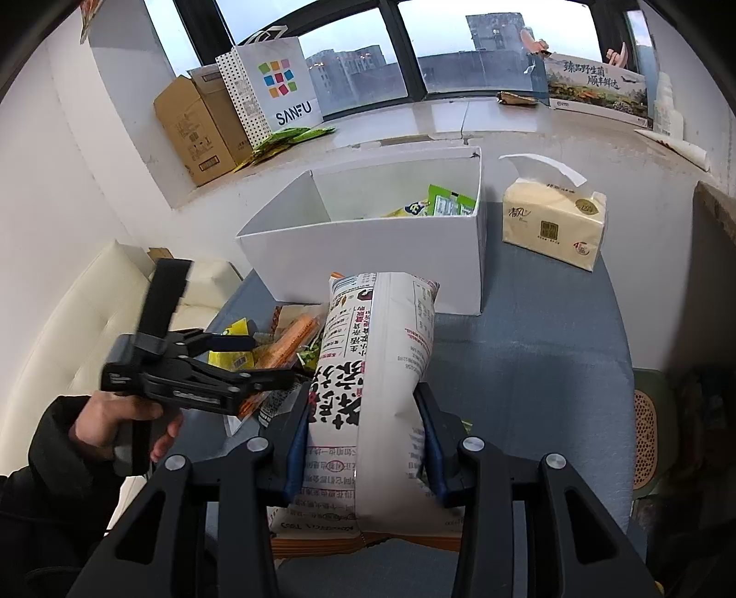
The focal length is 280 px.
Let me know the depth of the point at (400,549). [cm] Approx. 16.1 centimeters.
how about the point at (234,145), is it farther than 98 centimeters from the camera Nope.
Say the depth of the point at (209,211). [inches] Approx. 27.8 inches.
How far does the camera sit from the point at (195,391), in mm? Approx. 168 millimeters.
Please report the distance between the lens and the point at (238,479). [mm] Approx. 60 millimeters.
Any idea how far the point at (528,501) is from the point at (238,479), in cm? Approx. 8.5 centimeters.
